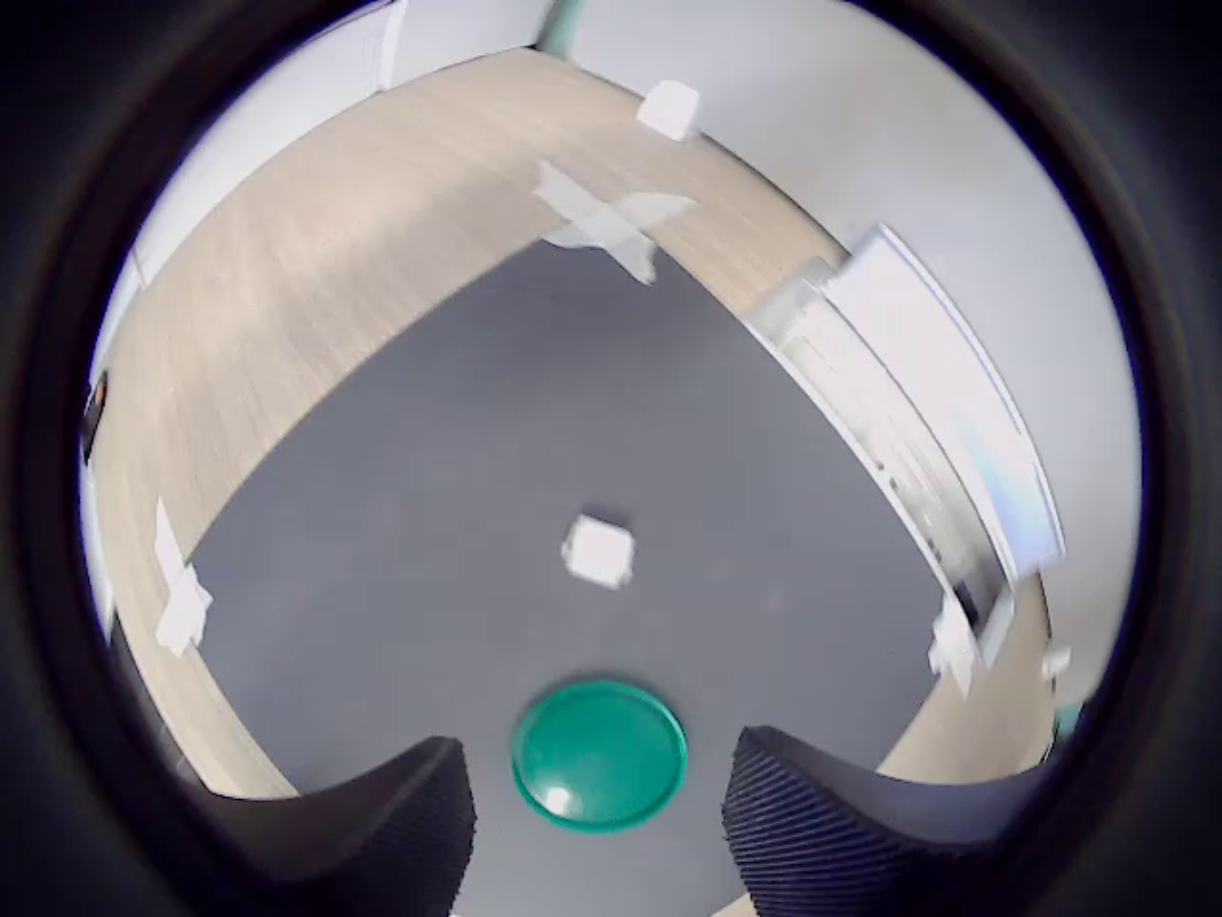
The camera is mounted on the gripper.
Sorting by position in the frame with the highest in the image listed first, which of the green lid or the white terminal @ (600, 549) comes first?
the white terminal
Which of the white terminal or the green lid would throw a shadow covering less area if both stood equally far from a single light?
the white terminal
